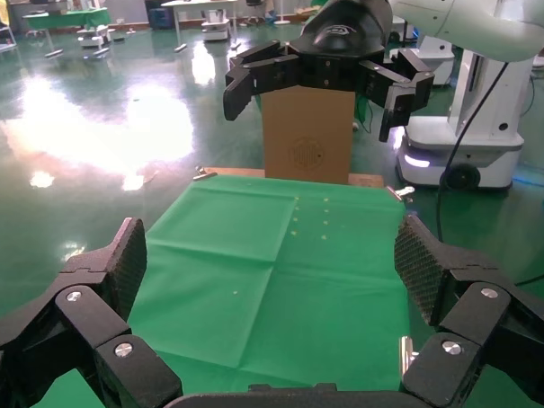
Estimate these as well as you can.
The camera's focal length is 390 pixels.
Q1. What's the depth of the smaller upright brown cardboard box seen at (307,144) in this frame?
A1. Around 1.78 metres.

Q2. Between pixel (200,142) and pixel (51,207), what's closest to the camera?
A2. It's pixel (51,207).

Q3. From the camera's point of view, is pixel (204,356) or pixel (25,197) farther away?
A3. Pixel (25,197), I'd say.

Q4. From the viewpoint of this shot, is pixel (288,191) under 0.6 metres away? Answer yes or no.
A4. no

Q5. i need the depth for pixel (530,190)
A5. 2.32 metres from the camera.

Q6. So how far away from us is pixel (344,230) in this picture?
A6. Around 0.95 metres.

